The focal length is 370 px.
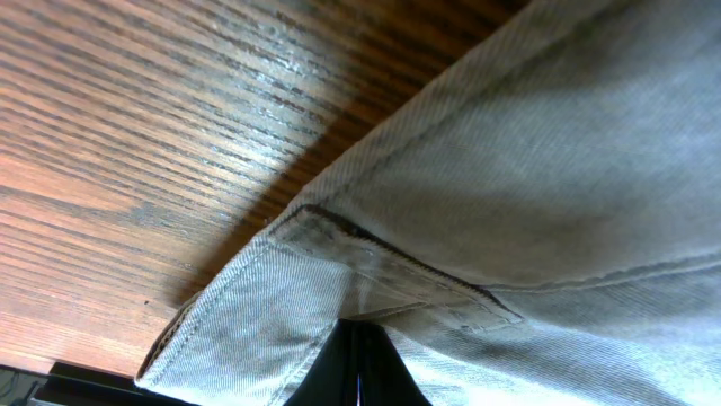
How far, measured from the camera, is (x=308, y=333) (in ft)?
0.300

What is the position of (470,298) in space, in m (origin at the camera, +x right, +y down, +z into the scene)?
(0.022, 0.019, 0.073)

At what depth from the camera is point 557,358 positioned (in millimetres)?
89

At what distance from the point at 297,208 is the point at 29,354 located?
0.239 metres

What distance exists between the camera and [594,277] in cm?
6.2

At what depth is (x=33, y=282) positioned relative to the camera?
0.116 m

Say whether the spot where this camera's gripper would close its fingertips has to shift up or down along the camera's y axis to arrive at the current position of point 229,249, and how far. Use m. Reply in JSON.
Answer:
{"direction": "up", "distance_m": 0.024}

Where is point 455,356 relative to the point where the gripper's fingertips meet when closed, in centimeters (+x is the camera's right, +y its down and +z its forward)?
(2.5, 0.5, -0.1)

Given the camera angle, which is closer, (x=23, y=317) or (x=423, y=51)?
(x=423, y=51)

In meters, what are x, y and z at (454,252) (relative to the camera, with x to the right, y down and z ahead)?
(0.016, 0.008, 0.064)

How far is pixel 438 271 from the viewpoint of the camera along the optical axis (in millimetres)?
70

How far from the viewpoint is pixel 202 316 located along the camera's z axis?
0.274ft

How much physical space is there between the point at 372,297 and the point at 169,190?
4.6cm

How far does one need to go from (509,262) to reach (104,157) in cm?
7.3

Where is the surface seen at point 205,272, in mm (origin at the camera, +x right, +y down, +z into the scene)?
(-40, 17, 93)

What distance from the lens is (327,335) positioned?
9.3cm

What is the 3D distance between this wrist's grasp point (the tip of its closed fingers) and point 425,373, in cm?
2.8

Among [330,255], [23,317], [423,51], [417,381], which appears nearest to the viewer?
[423,51]

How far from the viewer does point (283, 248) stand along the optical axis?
0.067 meters

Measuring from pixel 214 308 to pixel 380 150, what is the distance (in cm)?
5.6

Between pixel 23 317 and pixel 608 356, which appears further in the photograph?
pixel 23 317

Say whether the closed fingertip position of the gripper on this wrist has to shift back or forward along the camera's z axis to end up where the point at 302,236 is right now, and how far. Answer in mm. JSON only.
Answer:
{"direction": "back", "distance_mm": 31}

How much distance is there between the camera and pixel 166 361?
9.7 centimetres

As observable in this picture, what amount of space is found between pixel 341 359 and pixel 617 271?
5.0cm

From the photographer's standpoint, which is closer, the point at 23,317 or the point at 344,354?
the point at 344,354

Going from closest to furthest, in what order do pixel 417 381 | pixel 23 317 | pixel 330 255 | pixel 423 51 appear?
1. pixel 423 51
2. pixel 330 255
3. pixel 417 381
4. pixel 23 317
